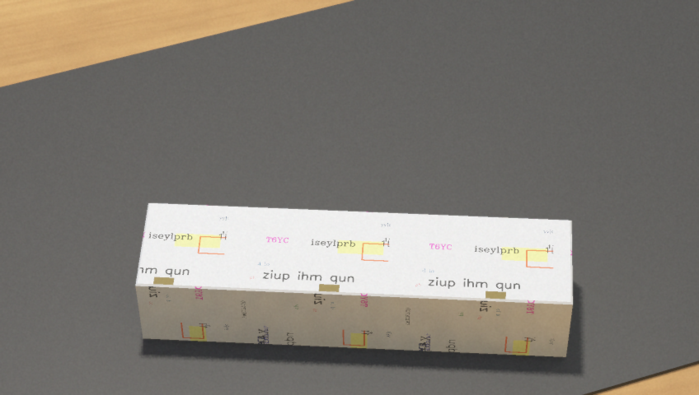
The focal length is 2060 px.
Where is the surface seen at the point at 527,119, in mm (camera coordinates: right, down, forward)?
(86, -38, 991)

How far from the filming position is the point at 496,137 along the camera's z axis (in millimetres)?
984

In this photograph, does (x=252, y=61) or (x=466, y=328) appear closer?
(x=466, y=328)

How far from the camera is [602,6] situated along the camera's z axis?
1040 millimetres

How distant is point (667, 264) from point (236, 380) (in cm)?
20.4

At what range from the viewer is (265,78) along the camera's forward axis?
101.0 centimetres

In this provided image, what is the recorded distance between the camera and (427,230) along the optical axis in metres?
0.90

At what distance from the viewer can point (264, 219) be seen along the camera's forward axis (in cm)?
90.1

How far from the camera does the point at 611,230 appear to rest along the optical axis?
94.7 cm

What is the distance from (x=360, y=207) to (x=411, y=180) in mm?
29

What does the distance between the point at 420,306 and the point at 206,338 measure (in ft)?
0.32

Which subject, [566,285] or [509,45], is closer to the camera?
[566,285]

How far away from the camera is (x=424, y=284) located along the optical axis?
87.8 centimetres

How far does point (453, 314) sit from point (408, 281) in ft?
0.08

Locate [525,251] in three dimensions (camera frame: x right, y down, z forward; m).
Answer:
(0.076, 0.023, 0.889)

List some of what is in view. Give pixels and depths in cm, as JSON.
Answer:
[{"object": "box", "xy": [356, 280], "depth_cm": 88.0}]

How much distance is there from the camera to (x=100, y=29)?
3.397 ft

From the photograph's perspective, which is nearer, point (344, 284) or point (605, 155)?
point (344, 284)
